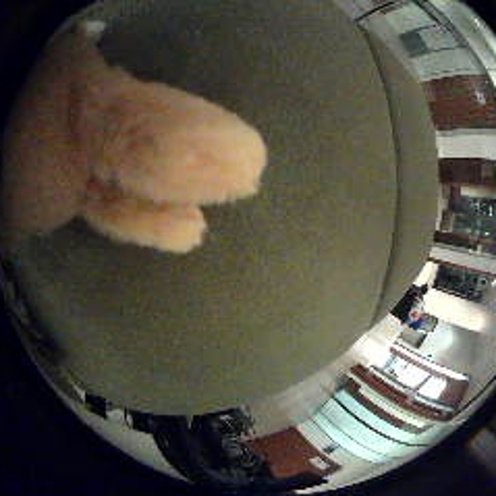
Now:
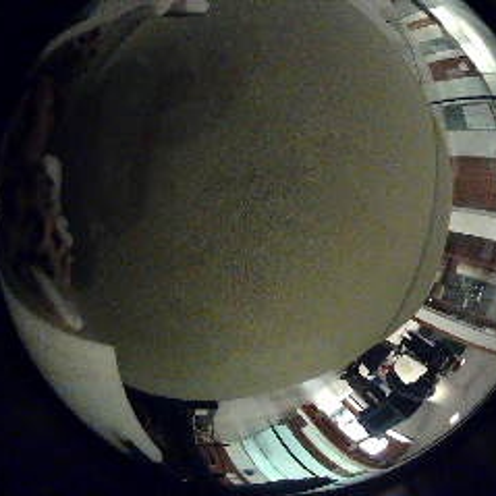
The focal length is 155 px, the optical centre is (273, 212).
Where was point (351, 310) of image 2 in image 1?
[248, 348]
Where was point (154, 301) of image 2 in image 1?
moved
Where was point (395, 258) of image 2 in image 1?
[313, 264]
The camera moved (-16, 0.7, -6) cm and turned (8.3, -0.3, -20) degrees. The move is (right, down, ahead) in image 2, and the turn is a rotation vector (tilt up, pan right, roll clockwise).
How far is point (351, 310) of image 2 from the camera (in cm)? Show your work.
Match in image 1: (248, 348)
Lens distortion: too large to triangulate
Depth by eye: about 15.5 cm
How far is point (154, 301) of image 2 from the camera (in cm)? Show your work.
Match in image 1: it moved, so can't triangulate
Depth by eye: about 7.2 cm
